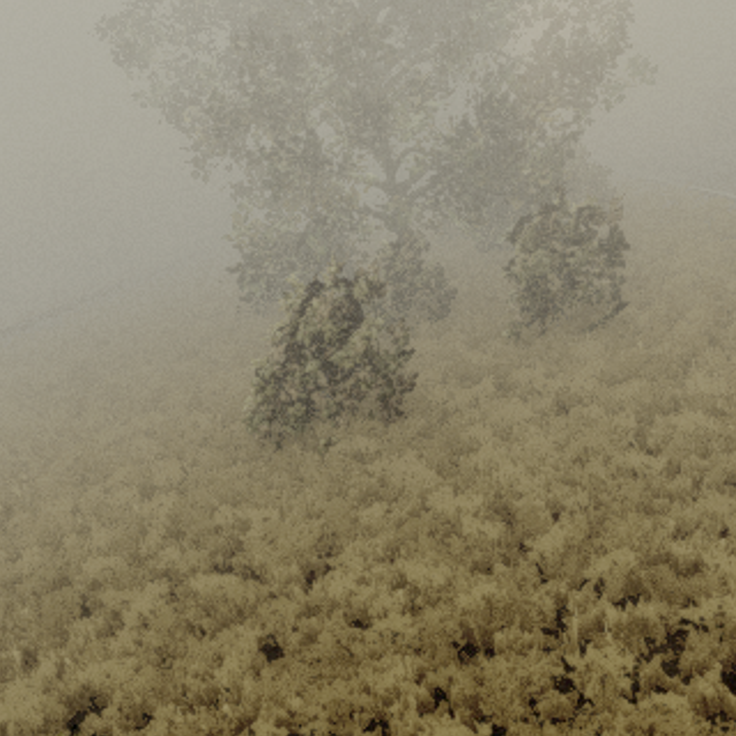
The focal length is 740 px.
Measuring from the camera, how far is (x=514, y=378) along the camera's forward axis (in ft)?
49.1

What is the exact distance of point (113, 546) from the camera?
11.4 m

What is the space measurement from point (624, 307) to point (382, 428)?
6.88 m

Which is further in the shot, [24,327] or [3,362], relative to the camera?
[24,327]

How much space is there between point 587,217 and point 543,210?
98 cm

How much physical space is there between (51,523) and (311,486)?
4.54 metres

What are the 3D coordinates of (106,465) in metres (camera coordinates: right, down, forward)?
(-5.27, 2.03, 14.57)

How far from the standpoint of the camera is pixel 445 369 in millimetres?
16001

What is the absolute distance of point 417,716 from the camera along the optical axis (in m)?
6.29

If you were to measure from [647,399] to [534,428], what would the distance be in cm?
183

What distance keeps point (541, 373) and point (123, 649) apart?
30.7ft

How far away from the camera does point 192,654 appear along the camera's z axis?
7.94m

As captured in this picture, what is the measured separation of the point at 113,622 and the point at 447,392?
26.5 feet

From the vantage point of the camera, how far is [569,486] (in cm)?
1002

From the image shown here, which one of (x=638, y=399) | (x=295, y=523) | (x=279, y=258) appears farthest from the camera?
(x=279, y=258)

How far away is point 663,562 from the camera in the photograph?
8.14m

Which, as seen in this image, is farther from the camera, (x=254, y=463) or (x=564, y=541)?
(x=254, y=463)

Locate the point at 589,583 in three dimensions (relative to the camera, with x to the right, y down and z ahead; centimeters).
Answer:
(235, 231, 763)

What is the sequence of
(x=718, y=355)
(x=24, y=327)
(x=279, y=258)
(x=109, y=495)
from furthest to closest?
(x=24, y=327), (x=279, y=258), (x=109, y=495), (x=718, y=355)

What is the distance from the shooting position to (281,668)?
295 inches

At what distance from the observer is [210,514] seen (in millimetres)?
11590

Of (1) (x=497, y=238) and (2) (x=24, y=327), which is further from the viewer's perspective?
(2) (x=24, y=327)
